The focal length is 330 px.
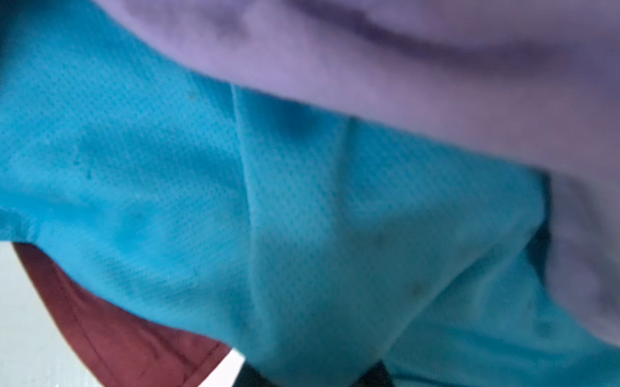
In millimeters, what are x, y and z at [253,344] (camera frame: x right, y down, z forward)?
(-14, 34, 86)

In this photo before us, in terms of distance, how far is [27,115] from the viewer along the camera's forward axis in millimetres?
77

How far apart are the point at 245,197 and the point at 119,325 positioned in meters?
0.095

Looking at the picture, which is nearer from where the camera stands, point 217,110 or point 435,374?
point 217,110

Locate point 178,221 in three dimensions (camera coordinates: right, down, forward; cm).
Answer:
(-3.3, 0.6, 8.4)

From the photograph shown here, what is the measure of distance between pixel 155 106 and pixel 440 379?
0.107 m

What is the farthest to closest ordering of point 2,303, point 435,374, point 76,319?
point 2,303 → point 76,319 → point 435,374

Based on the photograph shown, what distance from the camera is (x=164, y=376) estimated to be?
0.454ft

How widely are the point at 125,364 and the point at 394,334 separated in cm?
11.0

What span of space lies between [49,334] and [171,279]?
0.377 ft

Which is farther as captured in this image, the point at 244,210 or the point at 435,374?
the point at 435,374

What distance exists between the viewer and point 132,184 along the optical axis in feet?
0.263

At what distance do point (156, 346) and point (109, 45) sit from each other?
10.9cm

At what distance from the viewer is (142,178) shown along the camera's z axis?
80 millimetres

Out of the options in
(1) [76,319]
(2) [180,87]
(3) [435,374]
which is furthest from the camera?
(1) [76,319]

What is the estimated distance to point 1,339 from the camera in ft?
0.530

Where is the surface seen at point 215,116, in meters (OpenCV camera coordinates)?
(-0.021, -0.017, 0.074)

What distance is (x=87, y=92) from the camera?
0.243 ft

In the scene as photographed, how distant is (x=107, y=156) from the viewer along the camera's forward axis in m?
0.079

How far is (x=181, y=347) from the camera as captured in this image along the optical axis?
13.7 centimetres

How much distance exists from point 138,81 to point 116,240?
1.63 inches

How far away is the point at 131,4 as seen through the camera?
0.185 ft

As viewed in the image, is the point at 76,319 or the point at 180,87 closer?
the point at 180,87
